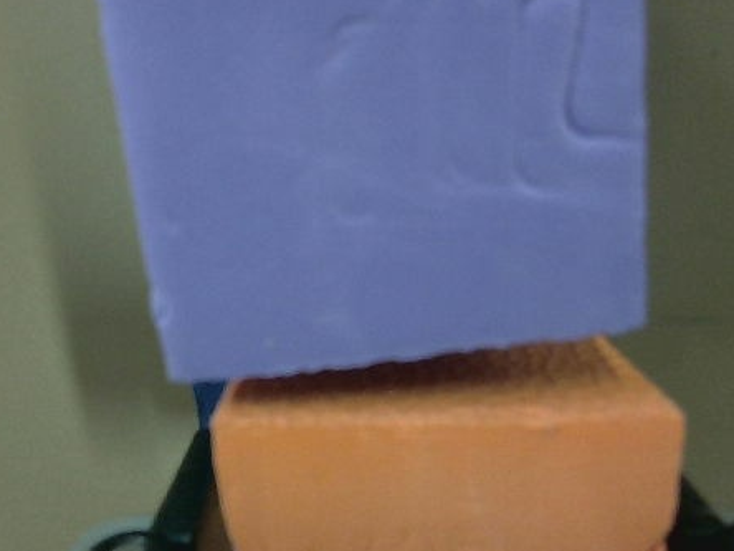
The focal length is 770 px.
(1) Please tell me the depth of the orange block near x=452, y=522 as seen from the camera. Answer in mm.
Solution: 99
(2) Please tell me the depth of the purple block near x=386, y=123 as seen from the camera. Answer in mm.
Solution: 76
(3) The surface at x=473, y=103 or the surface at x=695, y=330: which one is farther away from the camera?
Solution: surface at x=695, y=330
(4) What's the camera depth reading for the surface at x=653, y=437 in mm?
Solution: 96
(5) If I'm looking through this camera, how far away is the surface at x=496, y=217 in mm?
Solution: 79
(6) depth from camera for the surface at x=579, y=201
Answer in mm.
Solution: 79
